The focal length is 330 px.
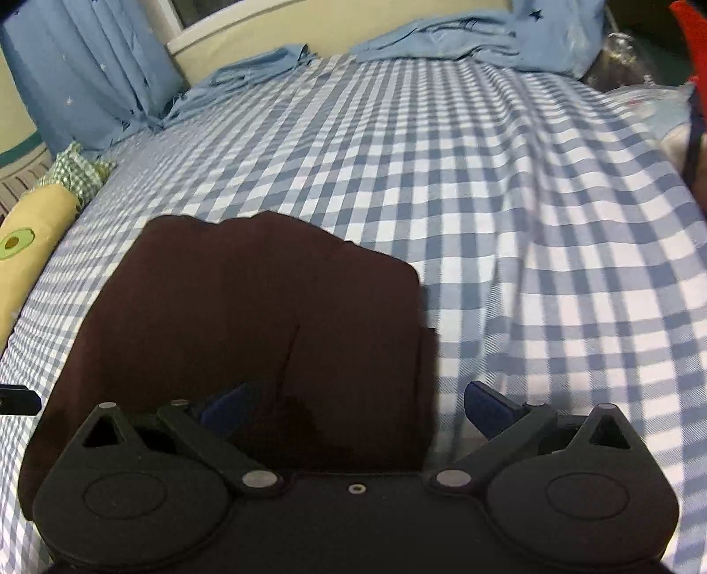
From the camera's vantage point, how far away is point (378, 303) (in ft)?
0.646

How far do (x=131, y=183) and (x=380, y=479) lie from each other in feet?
2.765

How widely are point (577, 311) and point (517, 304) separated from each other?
50 millimetres

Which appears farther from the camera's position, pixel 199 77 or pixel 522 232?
pixel 199 77

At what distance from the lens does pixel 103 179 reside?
0.731 meters

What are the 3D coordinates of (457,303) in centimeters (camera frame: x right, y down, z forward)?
(7.3, -0.1, 23.5)

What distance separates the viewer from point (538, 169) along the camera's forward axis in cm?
27.7

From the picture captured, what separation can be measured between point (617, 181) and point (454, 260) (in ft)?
0.724

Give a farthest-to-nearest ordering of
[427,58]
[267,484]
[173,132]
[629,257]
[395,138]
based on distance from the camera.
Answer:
[173,132]
[427,58]
[395,138]
[629,257]
[267,484]

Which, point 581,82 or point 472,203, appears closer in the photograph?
point 472,203

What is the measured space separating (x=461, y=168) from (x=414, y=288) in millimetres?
192

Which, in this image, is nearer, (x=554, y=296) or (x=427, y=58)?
(x=554, y=296)

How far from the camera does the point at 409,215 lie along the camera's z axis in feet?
0.979

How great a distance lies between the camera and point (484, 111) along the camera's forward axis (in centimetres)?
39.2

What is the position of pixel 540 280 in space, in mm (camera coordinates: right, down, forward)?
(138, -18, 222)

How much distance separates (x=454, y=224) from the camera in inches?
10.95

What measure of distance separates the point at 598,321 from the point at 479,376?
10.6 centimetres

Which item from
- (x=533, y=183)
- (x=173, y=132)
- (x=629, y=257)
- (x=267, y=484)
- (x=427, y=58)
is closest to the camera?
(x=267, y=484)

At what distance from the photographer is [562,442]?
0.241 ft

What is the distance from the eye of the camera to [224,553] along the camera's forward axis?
36 mm

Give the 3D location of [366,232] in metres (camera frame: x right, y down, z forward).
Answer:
(0.007, -0.066, 0.299)

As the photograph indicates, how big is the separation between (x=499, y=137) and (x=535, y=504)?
409mm

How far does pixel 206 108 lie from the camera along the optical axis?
2.599 ft
